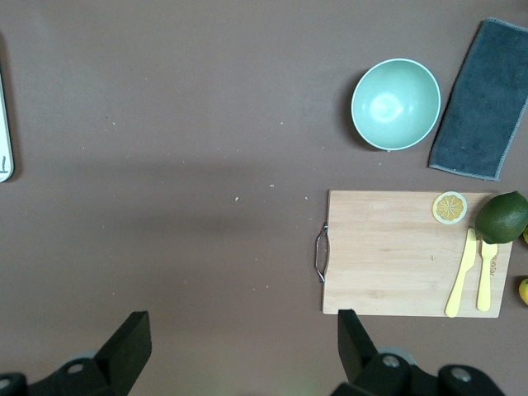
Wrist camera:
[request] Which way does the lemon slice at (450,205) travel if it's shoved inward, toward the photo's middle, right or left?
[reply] Left.
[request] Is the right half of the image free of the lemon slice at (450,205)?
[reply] No.
